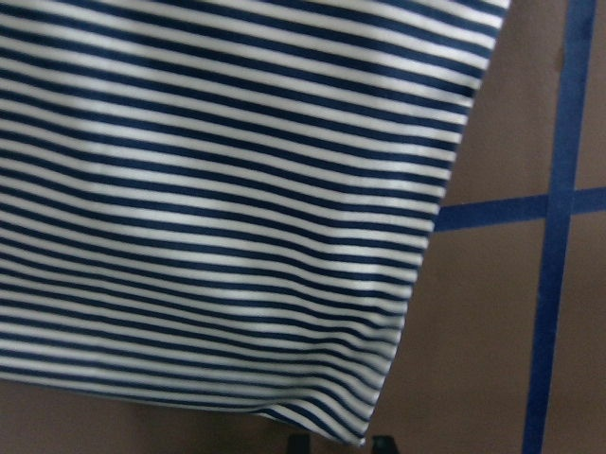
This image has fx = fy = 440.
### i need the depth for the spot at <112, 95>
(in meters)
0.144m

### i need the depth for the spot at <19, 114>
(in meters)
0.143m

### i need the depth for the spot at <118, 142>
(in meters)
0.149m

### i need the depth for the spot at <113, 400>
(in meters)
0.184m

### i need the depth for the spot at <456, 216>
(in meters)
0.174m

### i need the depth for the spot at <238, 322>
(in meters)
0.173m

